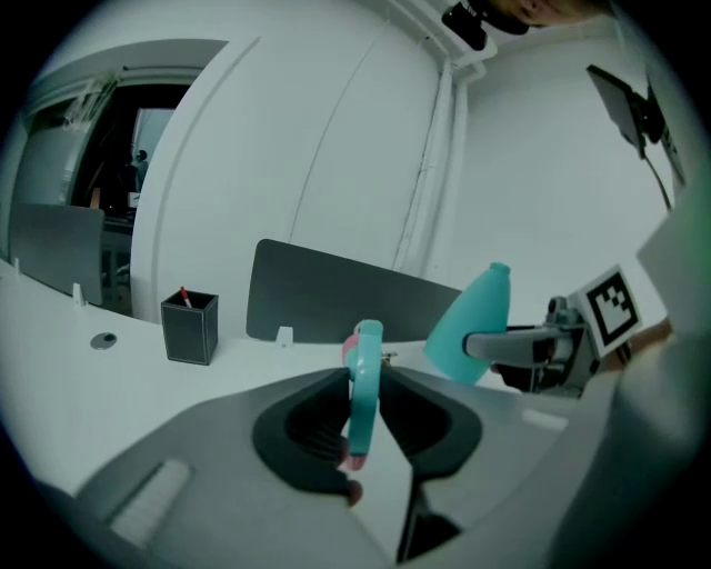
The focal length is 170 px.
(1) What is the depth value of the bottle at <471, 325>?
(A) 5.8 in
(B) 12.0 in
(C) 25.0 in
(D) 2.8 in
Solution: A
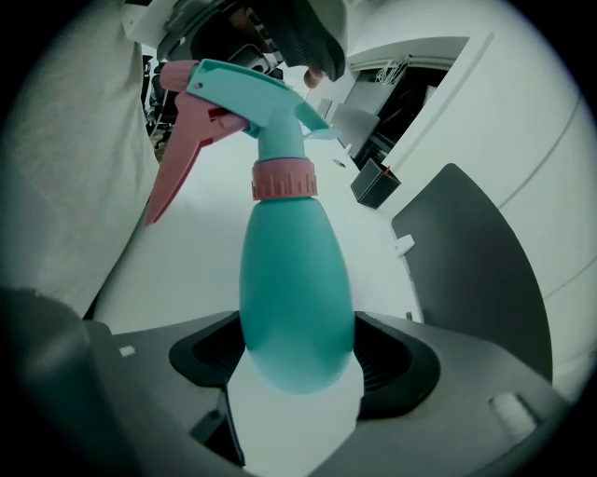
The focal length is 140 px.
(2) What is the depth value of the pink collar at <283, 179>?
(A) 5.5 in
(B) 2.7 in
Solution: B
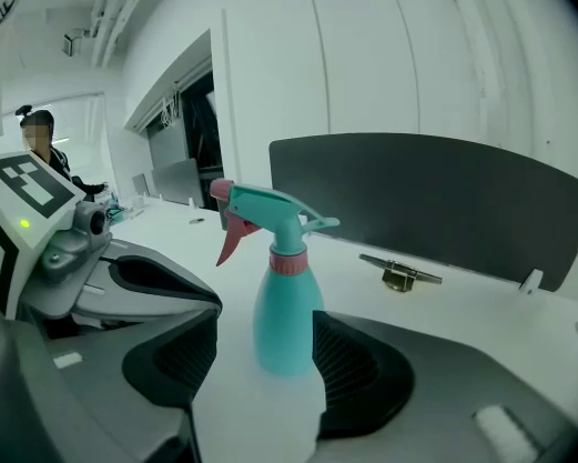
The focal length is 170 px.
(3) What is the depth value of the spray bottle at <284, 316>?
(A) 4.9 in
(B) 9.2 in
Solution: A
